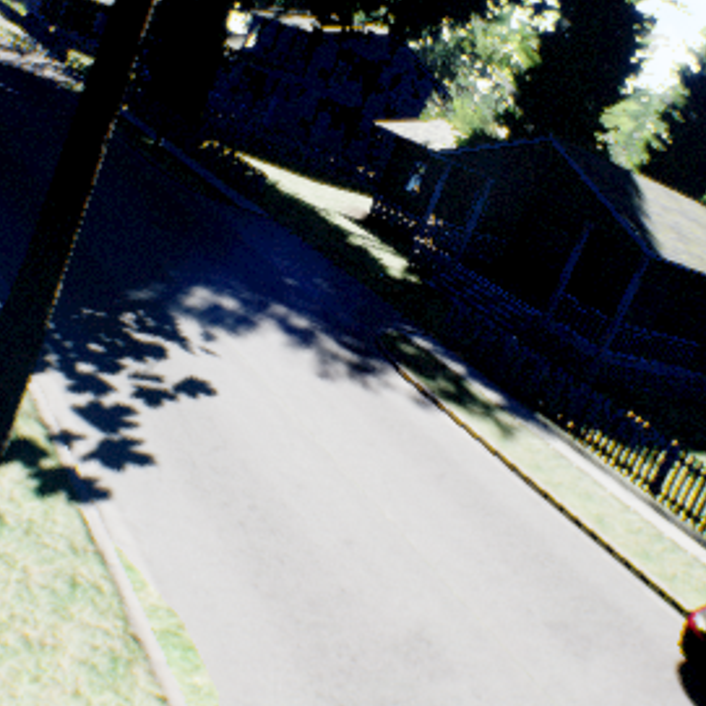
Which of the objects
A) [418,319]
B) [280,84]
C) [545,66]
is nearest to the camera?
[418,319]

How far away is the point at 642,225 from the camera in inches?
1010

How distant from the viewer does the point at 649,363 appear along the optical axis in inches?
1075

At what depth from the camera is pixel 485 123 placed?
130 ft

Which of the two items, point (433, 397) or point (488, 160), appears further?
point (488, 160)

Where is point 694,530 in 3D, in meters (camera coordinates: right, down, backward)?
(6.74, 3.37, -16.90)

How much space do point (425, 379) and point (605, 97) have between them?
80.3ft

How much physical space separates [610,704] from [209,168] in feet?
96.6

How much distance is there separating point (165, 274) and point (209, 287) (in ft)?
3.49

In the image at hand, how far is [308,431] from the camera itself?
557 inches

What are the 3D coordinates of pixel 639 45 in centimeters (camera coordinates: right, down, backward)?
(1344, -1445, -3706)

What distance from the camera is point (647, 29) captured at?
3529 centimetres

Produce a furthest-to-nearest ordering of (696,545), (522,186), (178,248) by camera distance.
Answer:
1. (522,186)
2. (178,248)
3. (696,545)

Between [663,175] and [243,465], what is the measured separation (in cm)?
3758

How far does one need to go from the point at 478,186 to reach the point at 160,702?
33.0 meters

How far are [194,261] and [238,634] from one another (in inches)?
529

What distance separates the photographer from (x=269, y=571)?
33.0 ft

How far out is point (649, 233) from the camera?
1004 inches

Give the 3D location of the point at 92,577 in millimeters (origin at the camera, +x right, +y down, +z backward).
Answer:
(-2530, 2116, -8596)

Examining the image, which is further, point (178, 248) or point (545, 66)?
point (545, 66)

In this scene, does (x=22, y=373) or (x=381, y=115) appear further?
(x=381, y=115)

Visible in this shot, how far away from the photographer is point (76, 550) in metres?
8.86

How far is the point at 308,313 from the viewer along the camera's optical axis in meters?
20.7
